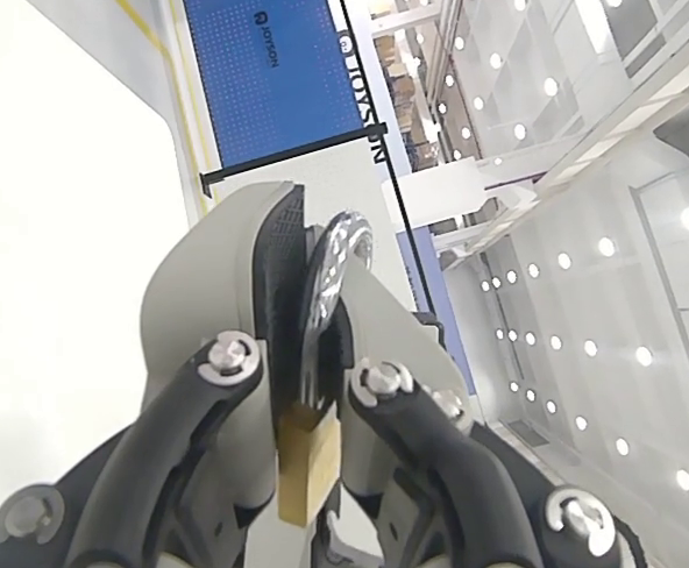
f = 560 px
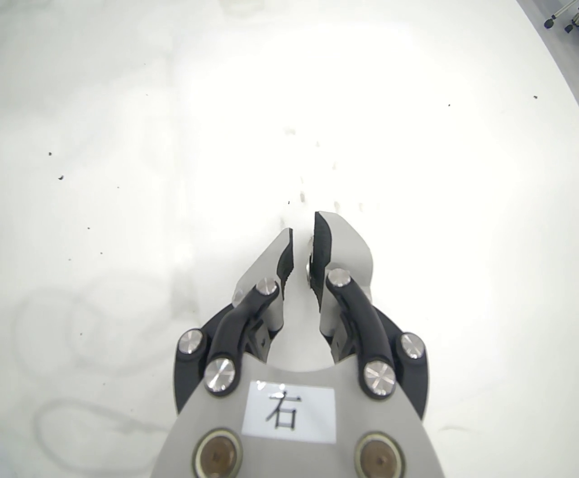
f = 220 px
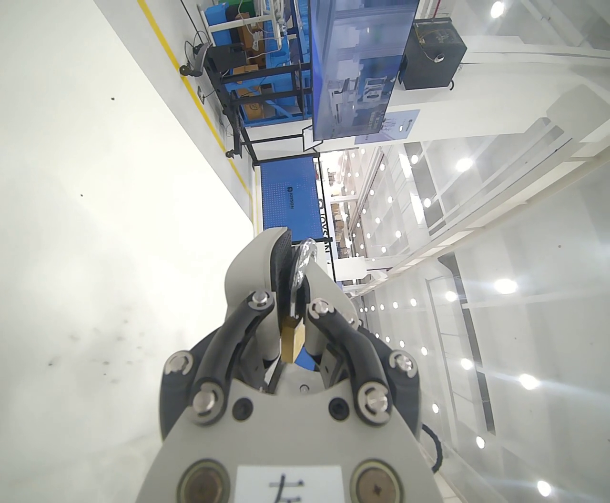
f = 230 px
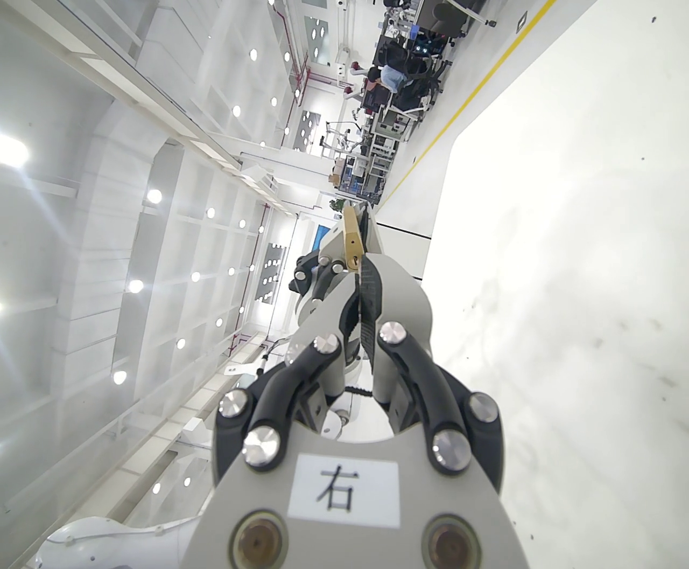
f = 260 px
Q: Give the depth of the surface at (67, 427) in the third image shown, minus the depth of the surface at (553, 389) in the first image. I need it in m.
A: -8.43
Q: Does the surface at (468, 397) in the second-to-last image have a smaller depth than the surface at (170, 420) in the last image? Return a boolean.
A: False
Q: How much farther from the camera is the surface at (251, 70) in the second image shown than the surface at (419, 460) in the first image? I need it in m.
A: 0.05
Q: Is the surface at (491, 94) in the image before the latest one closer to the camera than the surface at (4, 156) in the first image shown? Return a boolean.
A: False
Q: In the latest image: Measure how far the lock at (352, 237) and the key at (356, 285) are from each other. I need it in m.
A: 0.06
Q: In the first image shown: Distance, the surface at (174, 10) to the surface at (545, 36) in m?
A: 5.26
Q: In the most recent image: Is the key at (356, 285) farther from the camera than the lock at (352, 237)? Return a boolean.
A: False
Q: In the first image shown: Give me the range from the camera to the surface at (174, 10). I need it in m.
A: 3.26
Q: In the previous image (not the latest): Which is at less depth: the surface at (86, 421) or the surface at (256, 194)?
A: surface at (86, 421)
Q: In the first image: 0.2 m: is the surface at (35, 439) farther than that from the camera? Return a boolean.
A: True
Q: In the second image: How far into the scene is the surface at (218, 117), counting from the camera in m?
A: 0.15
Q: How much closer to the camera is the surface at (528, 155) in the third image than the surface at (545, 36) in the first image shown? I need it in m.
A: 2.56
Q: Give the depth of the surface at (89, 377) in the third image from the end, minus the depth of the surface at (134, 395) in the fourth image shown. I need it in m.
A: -4.12
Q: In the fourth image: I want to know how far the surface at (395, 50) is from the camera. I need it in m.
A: 3.56
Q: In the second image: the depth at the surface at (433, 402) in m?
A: 0.13
